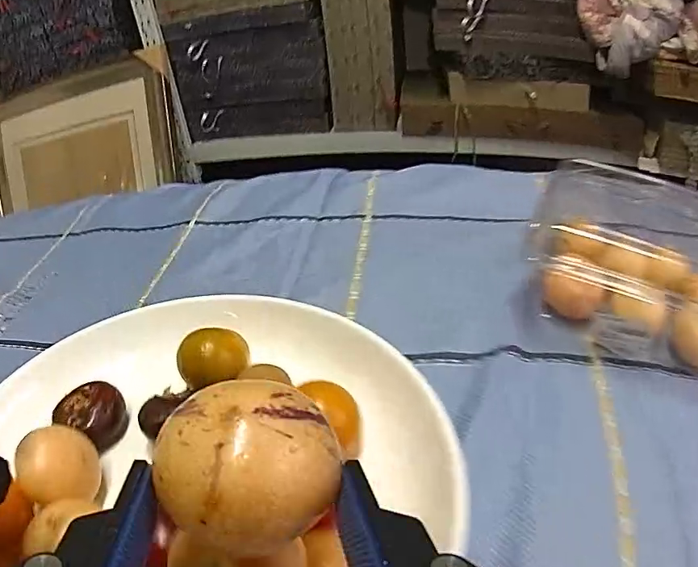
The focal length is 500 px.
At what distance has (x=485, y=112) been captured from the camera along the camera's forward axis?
1.093 metres

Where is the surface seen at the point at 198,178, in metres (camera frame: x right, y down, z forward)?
(-0.407, -0.301, 1.322)

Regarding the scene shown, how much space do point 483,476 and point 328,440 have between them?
0.136 metres

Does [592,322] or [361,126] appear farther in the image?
[361,126]

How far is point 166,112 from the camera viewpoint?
1145 millimetres

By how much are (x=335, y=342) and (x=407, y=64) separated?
1222 millimetres

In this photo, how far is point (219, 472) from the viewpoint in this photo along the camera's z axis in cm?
9.2

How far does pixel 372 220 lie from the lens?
41.1cm

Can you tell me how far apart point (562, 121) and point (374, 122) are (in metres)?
0.467

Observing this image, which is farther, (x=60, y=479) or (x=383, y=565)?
(x=60, y=479)

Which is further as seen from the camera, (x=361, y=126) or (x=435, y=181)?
(x=361, y=126)

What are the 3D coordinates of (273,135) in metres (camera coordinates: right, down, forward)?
(-0.181, -0.386, 1.241)

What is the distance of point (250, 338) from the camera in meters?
0.271

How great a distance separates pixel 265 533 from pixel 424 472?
110 mm

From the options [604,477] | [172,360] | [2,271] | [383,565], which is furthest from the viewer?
[2,271]

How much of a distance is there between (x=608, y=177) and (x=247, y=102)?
106.5 centimetres

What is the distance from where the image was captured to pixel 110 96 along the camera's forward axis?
1093 mm

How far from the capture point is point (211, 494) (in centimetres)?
9.0

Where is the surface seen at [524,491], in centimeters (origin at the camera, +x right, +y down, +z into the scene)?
(8.5, 9.1, 20.4)

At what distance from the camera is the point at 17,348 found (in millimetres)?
313

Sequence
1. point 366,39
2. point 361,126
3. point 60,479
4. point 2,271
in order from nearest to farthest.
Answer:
point 60,479 < point 2,271 < point 366,39 < point 361,126

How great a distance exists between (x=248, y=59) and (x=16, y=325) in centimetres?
99.2

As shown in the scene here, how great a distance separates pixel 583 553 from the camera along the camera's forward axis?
0.175 meters
